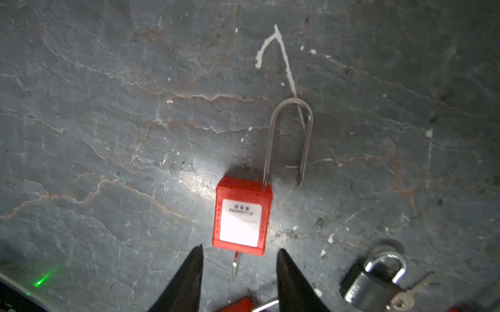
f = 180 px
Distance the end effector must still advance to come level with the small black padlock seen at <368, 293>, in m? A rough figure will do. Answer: Approx. 0.01 m.
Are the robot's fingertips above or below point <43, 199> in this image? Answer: Below.
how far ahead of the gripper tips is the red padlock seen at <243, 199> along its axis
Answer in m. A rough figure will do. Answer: Approx. 0.03 m.
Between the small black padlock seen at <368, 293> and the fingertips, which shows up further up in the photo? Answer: The fingertips.
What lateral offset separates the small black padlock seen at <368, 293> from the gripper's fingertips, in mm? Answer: Right: 98 mm.
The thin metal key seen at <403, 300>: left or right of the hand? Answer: Right.
